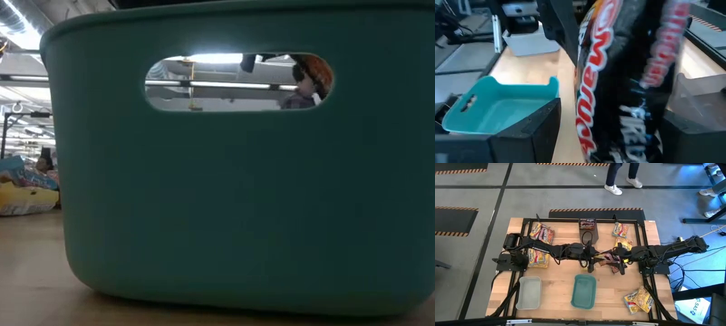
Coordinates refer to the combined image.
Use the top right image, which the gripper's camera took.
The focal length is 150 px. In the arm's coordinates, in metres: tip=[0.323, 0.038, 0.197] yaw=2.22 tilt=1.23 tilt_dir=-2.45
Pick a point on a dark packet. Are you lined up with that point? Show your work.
Dark packet: at (626, 86)
Spot straight below the gripper: (594, 107)
Gap right in the picture ≈ 0.014 m
Gap up in the picture ≈ -0.022 m, after correcting for the viewing angle (in raw pixels, the point is above the landing spot)
Picture right, in the arm's axes = (cos(yaw), sin(yaw)) = (cos(2.22), sin(2.22)) = (-0.605, 0.797)
Picture up, in the arm's axes = (-sin(yaw), cos(yaw)) = (-0.797, -0.605)
Move = gap right × picture right + gap up × picture up = 0.014 × (-0.605, 0.797) + (-0.022) × (-0.797, -0.605) = (0.009, 0.024) m
Target = tip + move = (0.323, 0.038) + (0.009, 0.024) = (0.332, 0.062) m
Distance to move = √(0.009² + 0.024²) = 0.026 m
Lined up (within 0.02 m)? 0.026 ≥ 0.02, so no
